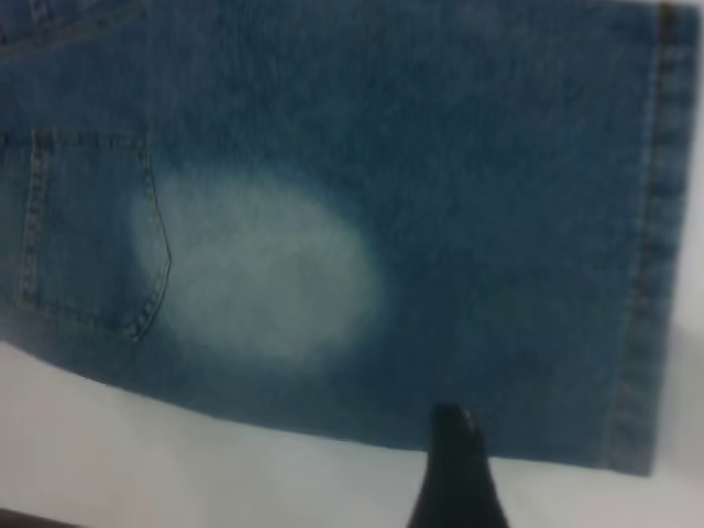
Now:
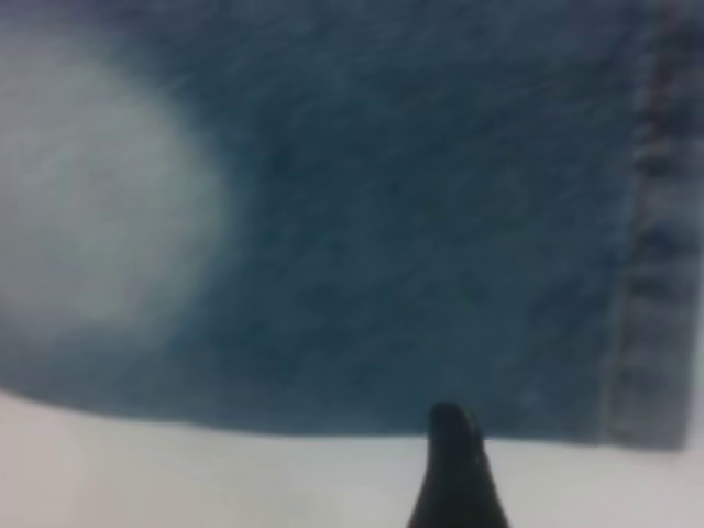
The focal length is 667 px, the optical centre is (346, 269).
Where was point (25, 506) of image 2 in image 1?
[164, 509]
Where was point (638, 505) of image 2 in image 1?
out of view
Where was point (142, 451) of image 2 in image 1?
[285, 471]
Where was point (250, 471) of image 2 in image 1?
[370, 496]
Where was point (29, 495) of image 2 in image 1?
[171, 499]
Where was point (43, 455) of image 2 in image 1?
[197, 467]
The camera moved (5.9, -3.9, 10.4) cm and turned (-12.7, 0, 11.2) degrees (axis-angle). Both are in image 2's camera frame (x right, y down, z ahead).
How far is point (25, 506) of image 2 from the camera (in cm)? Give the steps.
In image 1: (164, 509)
Lens distortion: small
Without the rotation = (164, 509) rotated by (12.7, 0, -11.2) degrees = (208, 381)
Disparity in x = 208 − 25 = 183 px
Pixels from centre = 208 − 346 = -138 px
Depth = (focal length × move right − pixels from centre × move ahead) ÷ disparity = (667 × 5.9 − (-138) × 10.4) ÷ 183 = (3935.3 − (-1435.2)) ÷ 183 = 5370.5 ÷ 183 = 29.3 cm
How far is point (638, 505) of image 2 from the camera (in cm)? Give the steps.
In image 1: out of view, so can't triangulate
Depth ≈ 18.7 cm
